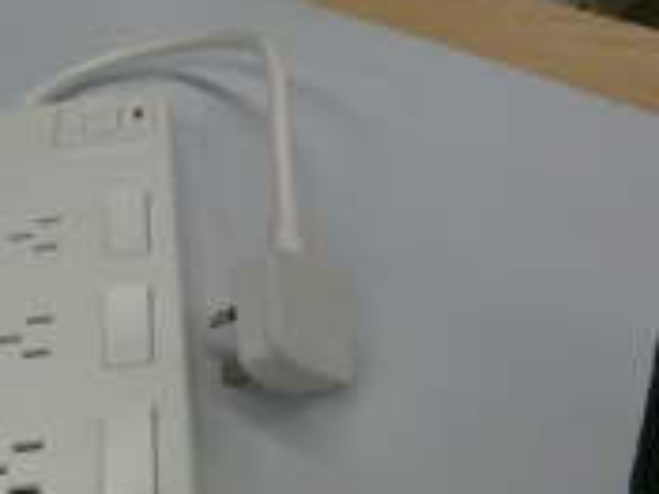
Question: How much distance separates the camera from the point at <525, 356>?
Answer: Roughly 25.7 centimeters

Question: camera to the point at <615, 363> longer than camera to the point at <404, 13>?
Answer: No

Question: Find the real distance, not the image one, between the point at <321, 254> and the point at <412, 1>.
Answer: Roughly 21.4 centimeters

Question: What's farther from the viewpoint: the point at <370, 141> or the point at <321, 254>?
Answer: The point at <370, 141>

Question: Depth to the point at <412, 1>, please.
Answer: Roughly 45.0 centimeters

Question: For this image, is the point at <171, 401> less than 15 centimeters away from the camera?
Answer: No

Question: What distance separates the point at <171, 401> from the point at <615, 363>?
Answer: Roughly 13.2 centimeters

